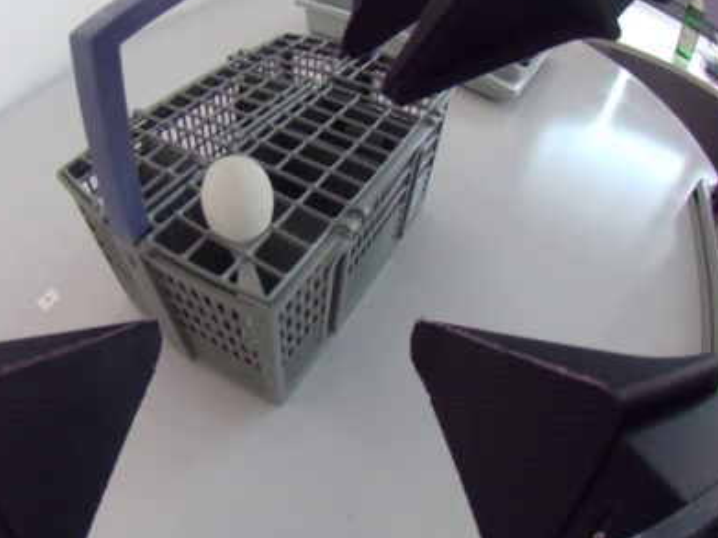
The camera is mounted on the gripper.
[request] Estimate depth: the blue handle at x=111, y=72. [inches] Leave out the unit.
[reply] 4.1
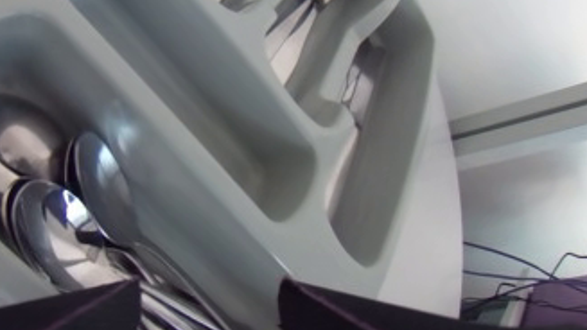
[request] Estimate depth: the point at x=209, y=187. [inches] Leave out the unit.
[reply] 5.3
